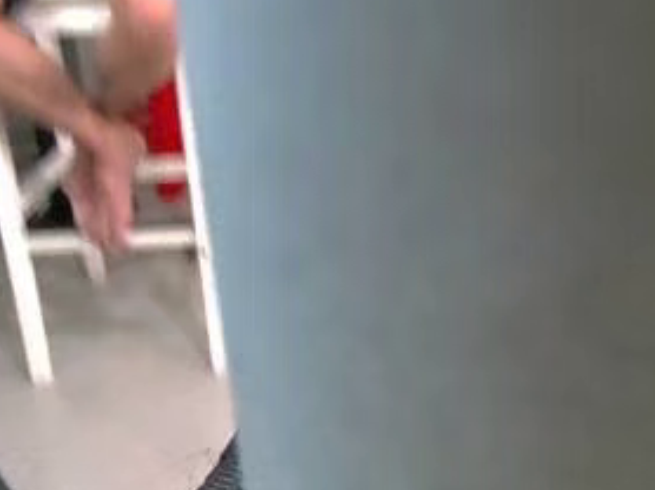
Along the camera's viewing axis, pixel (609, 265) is 4 centimetres out.
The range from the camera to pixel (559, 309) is 4 centimetres.
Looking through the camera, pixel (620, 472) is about 5 centimetres away.
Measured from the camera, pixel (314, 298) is 5 centimetres away.
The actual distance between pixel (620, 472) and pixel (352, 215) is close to 2 centimetres.
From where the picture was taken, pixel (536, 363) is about 5 centimetres away.
